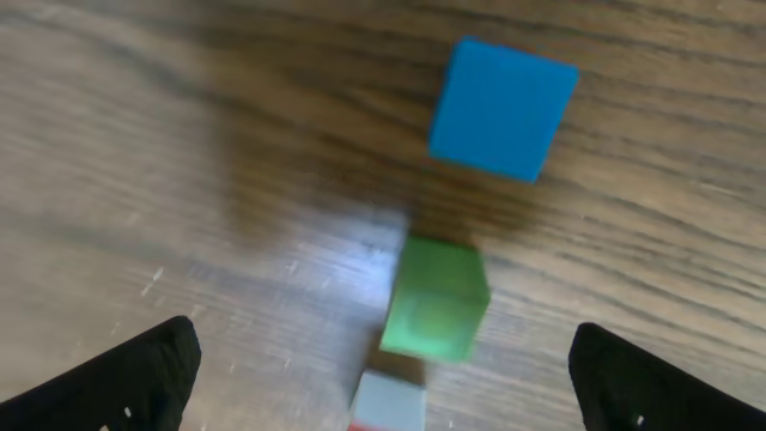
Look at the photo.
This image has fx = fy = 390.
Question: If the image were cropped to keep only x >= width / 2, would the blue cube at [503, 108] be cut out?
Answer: no

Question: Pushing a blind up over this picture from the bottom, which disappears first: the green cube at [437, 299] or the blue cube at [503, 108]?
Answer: the green cube

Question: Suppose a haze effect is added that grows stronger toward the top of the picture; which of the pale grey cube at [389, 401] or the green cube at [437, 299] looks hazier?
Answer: the green cube

